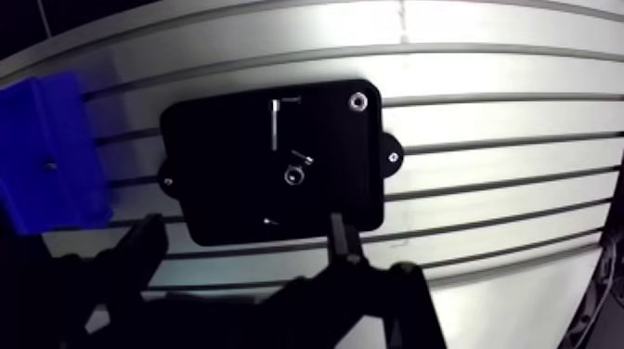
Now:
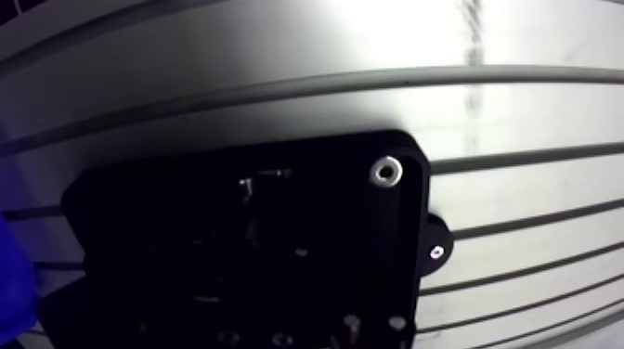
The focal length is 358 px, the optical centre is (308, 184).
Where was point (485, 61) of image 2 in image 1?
[411, 41]
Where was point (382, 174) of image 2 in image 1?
[355, 103]
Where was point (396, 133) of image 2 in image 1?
[362, 80]
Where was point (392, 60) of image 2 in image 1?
[358, 41]
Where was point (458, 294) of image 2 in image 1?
[415, 202]
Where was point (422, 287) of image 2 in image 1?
[387, 191]
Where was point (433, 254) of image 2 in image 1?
[390, 158]
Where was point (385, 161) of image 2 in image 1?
[357, 95]
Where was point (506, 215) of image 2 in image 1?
[439, 139]
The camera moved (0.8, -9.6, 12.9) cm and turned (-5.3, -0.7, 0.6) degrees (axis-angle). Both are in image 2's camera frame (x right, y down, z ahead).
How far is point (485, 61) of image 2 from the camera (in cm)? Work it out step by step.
Match in image 1: (411, 41)
Lens distortion: too large to triangulate
Depth by eye ≈ 14.9 cm
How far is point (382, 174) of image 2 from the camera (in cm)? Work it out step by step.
Match in image 1: (355, 103)
Lens distortion: small
With the camera's turn undone = (355, 103) rotated by (5.3, 0.7, -0.6) degrees = (360, 67)
Disparity in y = 67 - 174 = -107 px
Pixels from centre = 67 - 184 = -117 px
Depth = (focal length * move down - pixels from centre * move ahead) / disparity = (358 * (-9.6) - (-117) * 12.9) / (-107) = (-3436.8 - (-1509.3)) / (-107) = -1927.5 / (-107) = 18.0 cm
